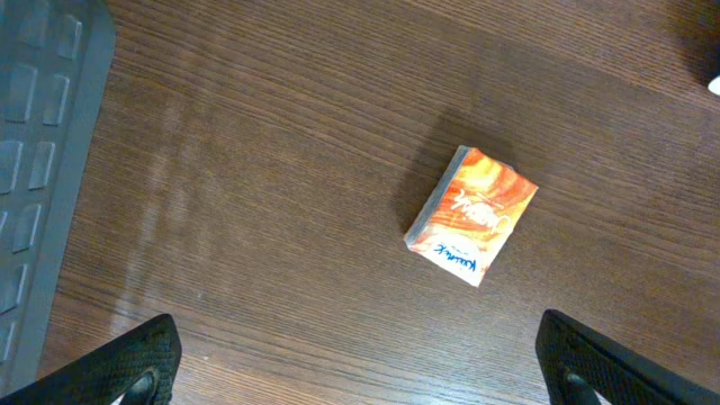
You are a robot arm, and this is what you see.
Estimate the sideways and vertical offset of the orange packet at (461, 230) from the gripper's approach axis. 2.4 inches right, 1.6 inches down
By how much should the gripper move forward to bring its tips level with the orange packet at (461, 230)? 4.8 inches
